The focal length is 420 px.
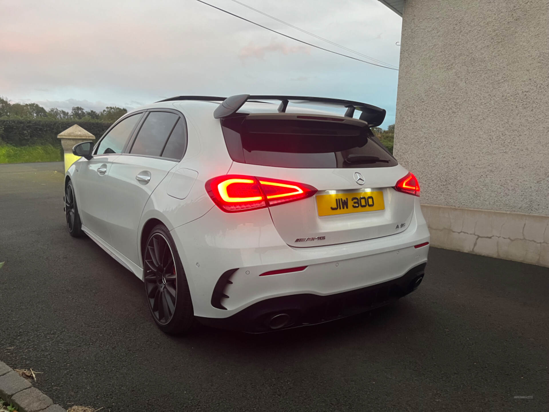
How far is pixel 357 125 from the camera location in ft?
9.89

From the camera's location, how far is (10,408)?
83.5 inches

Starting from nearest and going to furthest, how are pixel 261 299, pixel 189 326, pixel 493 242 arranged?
pixel 261 299 < pixel 189 326 < pixel 493 242

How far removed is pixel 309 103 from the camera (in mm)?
2945

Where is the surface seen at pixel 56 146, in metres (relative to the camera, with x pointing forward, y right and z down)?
(25.98, -13.53, -3.71)

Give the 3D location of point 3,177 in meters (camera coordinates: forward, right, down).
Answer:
(14.05, -9.08, -0.94)

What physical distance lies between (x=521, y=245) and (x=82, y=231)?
17.9 ft

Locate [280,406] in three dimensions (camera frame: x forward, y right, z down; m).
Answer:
(2.21, 0.03, 1.06)

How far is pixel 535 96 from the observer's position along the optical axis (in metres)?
5.10

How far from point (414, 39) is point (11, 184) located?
11508 millimetres

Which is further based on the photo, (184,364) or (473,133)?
(473,133)

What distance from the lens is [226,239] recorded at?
235 cm

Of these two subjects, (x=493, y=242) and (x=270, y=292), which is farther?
(x=493, y=242)

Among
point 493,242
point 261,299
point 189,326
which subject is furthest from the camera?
point 493,242

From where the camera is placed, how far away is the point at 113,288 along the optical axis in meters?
3.84

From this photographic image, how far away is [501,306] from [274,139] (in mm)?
2634

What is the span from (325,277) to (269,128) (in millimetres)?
983

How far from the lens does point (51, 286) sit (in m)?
3.84

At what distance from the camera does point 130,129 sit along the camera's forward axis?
3990mm

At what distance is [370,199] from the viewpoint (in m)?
2.72

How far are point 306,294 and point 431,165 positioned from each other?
14.7ft

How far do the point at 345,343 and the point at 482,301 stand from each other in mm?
1681

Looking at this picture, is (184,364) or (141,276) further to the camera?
(141,276)
